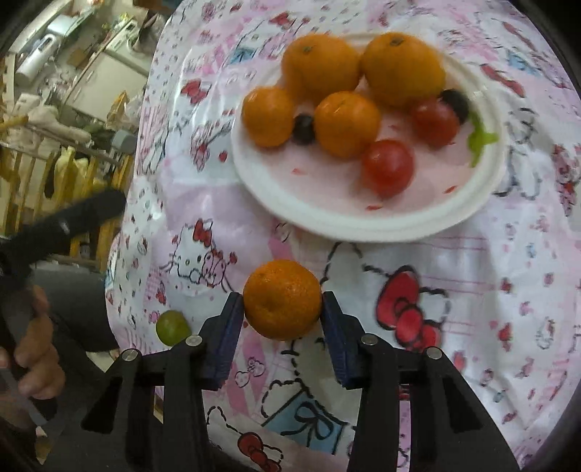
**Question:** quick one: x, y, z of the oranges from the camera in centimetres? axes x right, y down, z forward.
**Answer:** (3.7, -6.7, 11.2)

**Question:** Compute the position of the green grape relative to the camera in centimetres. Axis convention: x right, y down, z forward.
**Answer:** (-8.6, 6.7, 15.3)

